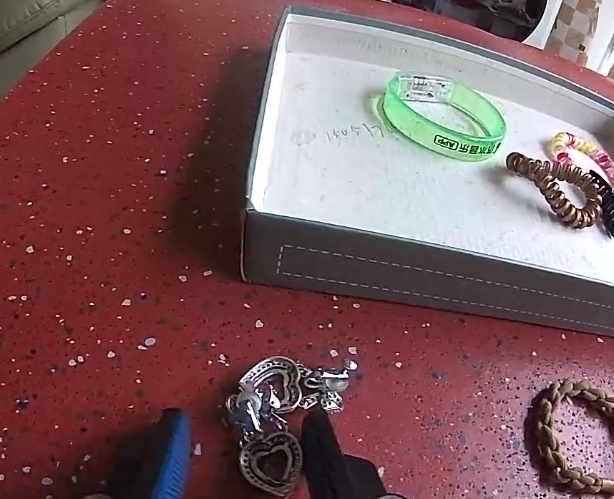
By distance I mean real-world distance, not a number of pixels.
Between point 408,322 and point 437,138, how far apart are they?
0.367 feet

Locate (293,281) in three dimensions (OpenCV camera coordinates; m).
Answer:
(-0.005, 0.011, 0.157)

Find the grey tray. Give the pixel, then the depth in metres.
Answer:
(456, 278), 0.148 metres

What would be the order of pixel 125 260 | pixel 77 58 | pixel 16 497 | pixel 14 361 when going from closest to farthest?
1. pixel 16 497
2. pixel 14 361
3. pixel 125 260
4. pixel 77 58

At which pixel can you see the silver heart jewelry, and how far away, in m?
[278, 429], 0.123 m

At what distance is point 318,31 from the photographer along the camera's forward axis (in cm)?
28.3

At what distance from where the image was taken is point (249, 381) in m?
0.130

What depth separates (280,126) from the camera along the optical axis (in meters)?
0.224

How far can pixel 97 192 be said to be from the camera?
0.183m

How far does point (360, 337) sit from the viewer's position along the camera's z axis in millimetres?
152

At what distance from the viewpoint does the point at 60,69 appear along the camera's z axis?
0.861 ft

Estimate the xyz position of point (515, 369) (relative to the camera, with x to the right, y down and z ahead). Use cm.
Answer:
(8.3, 4.3, 15.4)

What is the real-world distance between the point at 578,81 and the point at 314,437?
50.8cm

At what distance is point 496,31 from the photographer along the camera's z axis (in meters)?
1.163

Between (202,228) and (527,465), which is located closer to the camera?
(527,465)

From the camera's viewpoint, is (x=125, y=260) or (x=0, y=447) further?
(x=125, y=260)

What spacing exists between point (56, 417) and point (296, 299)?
9.3 cm

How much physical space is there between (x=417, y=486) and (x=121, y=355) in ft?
0.347

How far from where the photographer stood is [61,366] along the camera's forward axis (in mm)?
128
